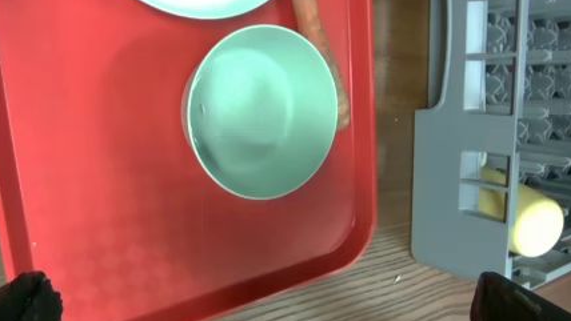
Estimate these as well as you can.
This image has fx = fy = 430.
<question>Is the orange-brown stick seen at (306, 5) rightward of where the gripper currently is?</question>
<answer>Yes</answer>
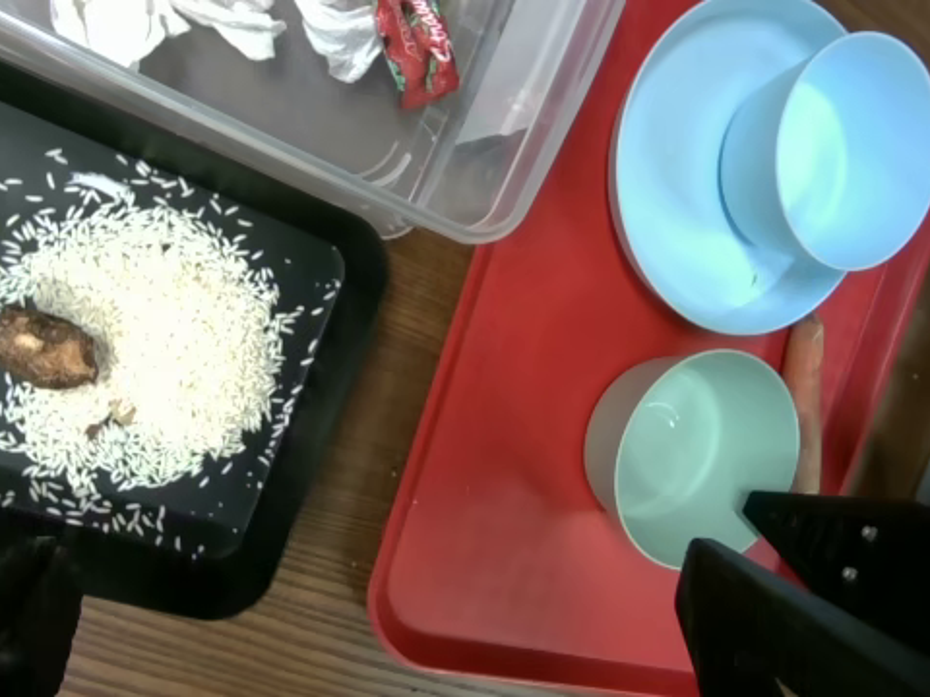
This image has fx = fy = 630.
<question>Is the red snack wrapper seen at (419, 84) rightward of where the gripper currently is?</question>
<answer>Yes</answer>
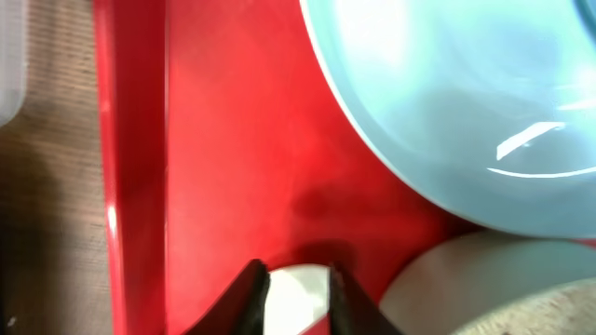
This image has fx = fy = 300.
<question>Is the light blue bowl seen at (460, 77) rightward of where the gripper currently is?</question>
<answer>Yes</answer>
